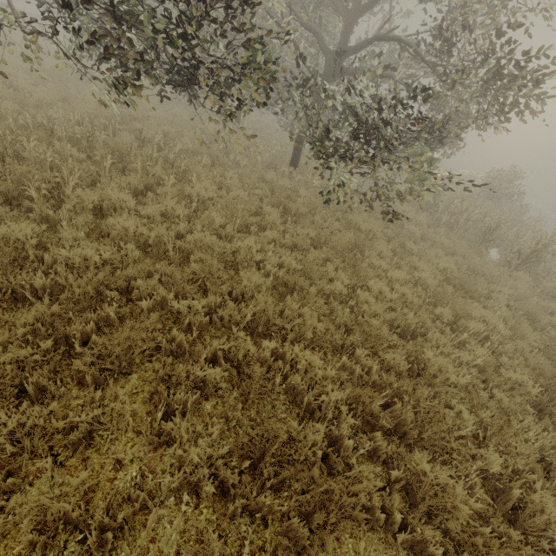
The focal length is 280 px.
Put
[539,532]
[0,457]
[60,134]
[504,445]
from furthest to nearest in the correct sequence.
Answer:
[60,134] > [504,445] > [539,532] > [0,457]

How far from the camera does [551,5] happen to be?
18.1ft

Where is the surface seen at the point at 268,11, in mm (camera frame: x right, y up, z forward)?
(-270, 7887, 8234)

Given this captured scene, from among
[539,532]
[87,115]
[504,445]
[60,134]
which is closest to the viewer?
[539,532]

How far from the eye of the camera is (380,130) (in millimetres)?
6324

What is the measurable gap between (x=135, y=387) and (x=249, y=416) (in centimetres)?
137

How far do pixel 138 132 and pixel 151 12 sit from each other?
5068mm

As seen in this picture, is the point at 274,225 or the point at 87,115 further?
the point at 87,115

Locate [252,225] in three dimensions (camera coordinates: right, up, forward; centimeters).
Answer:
(-67, 138, 732)

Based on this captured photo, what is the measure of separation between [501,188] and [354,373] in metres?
21.1

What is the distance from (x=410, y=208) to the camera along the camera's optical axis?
12891 millimetres

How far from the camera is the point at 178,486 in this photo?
2.47 m

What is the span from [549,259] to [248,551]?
52.4 ft

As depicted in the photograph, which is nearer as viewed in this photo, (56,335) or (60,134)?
(56,335)

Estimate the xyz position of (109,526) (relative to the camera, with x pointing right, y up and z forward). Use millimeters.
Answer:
(-1318, -1952, 2180)

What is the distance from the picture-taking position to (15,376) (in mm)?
2695

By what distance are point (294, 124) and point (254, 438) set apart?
16714mm

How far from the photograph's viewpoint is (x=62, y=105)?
9742mm

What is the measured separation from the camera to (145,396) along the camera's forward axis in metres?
3.13

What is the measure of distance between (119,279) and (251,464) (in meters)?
3.14

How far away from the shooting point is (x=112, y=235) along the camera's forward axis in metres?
4.83

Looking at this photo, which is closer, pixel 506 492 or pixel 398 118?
pixel 506 492

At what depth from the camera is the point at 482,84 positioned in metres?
6.79
